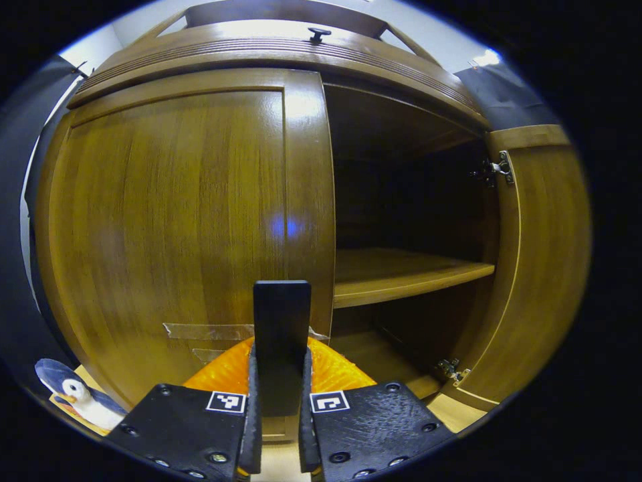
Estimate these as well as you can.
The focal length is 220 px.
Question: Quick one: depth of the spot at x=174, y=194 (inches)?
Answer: 4.2 in.

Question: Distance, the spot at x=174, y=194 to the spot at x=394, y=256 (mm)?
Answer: 310 mm.

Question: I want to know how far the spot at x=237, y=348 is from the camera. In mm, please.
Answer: 108 mm.

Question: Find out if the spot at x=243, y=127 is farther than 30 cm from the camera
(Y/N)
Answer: N.

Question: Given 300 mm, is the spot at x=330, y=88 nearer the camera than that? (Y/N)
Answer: Y.

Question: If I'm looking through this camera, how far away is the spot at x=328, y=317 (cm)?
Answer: 14.0 cm.

